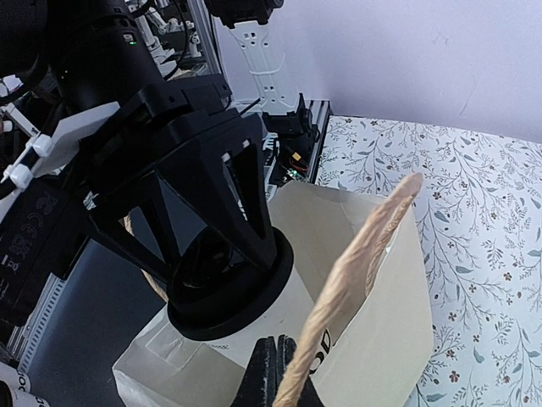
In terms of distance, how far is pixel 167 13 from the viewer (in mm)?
983

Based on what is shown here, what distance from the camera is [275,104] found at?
0.475m

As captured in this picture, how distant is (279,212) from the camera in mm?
260

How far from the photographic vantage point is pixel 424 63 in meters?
0.571

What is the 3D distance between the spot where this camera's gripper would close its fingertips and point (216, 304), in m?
0.052

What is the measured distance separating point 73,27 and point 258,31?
29.2 centimetres

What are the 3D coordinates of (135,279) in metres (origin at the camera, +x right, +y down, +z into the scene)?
(-0.261, 0.148, 0.494)

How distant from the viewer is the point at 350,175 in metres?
0.567

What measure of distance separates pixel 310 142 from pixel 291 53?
257 mm

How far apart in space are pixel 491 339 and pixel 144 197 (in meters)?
0.487

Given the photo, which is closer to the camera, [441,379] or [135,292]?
[441,379]

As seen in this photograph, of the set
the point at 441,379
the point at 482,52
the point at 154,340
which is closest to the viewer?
the point at 154,340

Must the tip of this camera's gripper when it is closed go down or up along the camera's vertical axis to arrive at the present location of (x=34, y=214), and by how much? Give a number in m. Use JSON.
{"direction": "up", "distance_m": 0.048}

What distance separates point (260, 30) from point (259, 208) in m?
0.300

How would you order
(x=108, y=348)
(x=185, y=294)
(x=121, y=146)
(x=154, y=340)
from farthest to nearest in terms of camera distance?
(x=108, y=348), (x=154, y=340), (x=185, y=294), (x=121, y=146)

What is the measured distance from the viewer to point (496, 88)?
21.20 inches

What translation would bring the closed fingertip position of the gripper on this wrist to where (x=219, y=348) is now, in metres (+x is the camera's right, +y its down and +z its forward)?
(-0.031, 0.030, 0.054)

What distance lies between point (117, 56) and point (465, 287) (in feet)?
1.678

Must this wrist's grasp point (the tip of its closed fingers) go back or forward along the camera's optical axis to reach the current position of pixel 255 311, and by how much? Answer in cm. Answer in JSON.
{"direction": "forward", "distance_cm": 4.0}

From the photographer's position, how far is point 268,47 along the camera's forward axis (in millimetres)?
366

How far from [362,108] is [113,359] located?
2.665 ft

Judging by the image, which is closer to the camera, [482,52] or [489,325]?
[489,325]

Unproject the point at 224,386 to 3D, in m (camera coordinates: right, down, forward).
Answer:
(-0.045, 0.174, 0.232)

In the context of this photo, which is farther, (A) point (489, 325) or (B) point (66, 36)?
(A) point (489, 325)

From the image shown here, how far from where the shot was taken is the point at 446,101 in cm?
62.6

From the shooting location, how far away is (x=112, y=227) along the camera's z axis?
150 mm

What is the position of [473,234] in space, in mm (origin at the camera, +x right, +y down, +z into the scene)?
(363, 59, 431)
